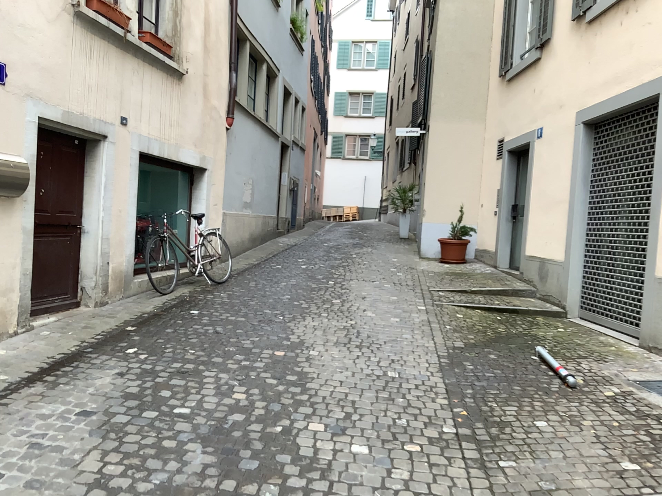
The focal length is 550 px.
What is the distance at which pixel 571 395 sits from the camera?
12.6 ft

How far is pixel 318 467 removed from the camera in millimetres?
2799

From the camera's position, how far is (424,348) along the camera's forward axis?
4.88 metres

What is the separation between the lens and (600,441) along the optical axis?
3152mm

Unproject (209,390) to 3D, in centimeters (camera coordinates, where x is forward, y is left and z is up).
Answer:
(367, 77, -94)

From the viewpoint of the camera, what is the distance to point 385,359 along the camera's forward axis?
4.55 meters

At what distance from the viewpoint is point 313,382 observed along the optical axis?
13.0ft

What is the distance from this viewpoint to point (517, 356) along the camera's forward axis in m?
4.75

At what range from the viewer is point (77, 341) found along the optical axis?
4484mm

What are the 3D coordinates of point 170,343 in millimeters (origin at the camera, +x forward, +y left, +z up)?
(4566, 1278, -787)

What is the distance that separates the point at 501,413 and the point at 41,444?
268 centimetres

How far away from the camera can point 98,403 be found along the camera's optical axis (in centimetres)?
335

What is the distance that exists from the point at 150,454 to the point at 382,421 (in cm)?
137

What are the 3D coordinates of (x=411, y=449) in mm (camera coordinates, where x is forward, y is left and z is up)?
(3057, -472, -1112)
